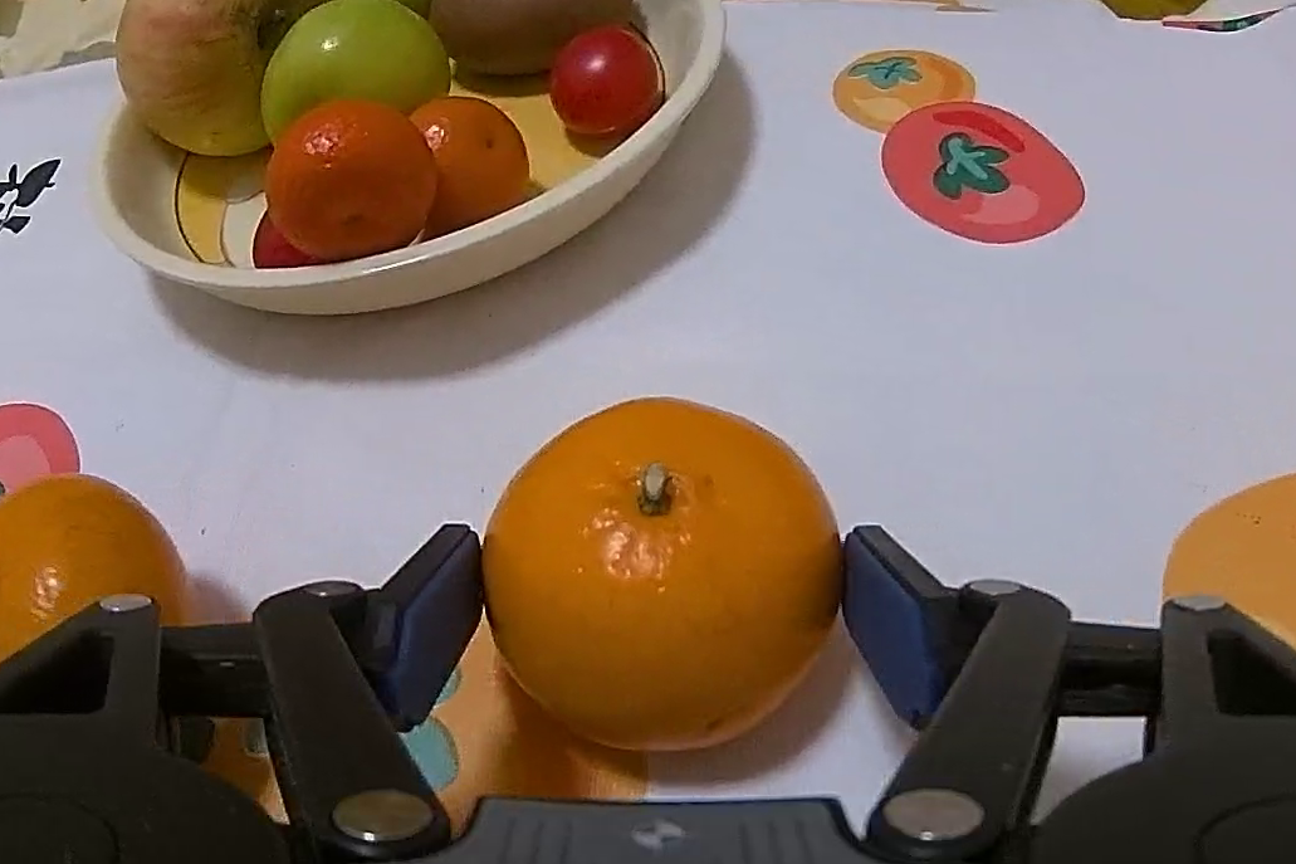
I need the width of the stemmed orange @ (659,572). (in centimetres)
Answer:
5.1 centimetres
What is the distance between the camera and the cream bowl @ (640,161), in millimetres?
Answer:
231 millimetres
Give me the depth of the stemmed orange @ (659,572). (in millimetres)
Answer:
118 millimetres
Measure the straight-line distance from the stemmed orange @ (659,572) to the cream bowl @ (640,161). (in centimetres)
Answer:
13.4 centimetres
